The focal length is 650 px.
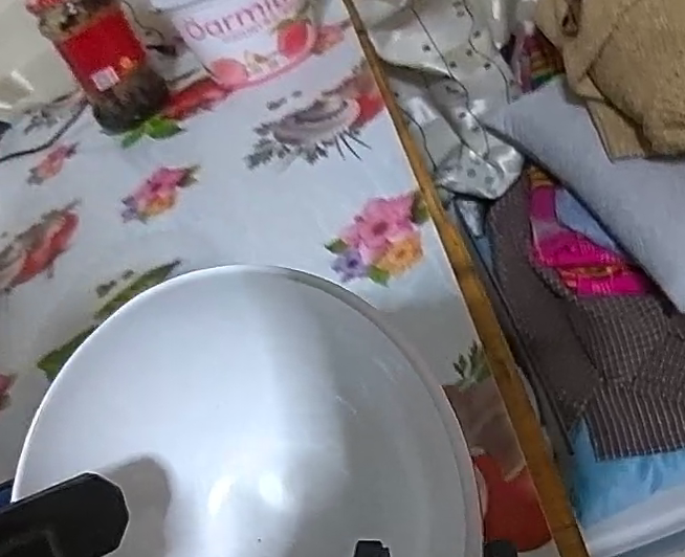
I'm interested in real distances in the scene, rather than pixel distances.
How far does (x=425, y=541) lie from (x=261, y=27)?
1.253 ft

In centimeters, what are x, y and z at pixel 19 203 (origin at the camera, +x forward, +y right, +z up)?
(47.4, -26.1, 6.9)

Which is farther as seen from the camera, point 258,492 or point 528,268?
point 528,268

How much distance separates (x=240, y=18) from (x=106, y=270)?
190mm

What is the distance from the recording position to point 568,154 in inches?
20.64

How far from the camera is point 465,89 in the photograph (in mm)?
590

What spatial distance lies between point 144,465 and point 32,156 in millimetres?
470

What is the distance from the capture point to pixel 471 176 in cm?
62.6

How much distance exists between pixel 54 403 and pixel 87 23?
0.36 m

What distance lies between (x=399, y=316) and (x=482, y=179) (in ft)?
1.32

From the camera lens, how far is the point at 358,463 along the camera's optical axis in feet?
0.49

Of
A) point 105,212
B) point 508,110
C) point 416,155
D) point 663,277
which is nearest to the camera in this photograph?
point 416,155

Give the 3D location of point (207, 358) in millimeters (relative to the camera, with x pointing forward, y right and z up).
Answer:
(154, -33, -19)

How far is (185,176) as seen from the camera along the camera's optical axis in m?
0.39

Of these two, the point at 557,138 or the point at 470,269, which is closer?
the point at 470,269

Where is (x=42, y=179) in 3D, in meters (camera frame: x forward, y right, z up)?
(0.486, -0.246, 0.089)

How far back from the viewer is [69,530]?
0.402ft

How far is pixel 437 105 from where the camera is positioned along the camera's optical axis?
1.997 feet

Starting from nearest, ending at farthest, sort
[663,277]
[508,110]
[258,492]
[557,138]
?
[258,492], [663,277], [557,138], [508,110]

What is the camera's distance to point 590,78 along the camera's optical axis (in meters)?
0.49

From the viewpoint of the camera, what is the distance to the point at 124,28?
1.430 ft

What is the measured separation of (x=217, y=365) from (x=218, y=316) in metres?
0.01

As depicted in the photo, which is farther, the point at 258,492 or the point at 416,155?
the point at 416,155
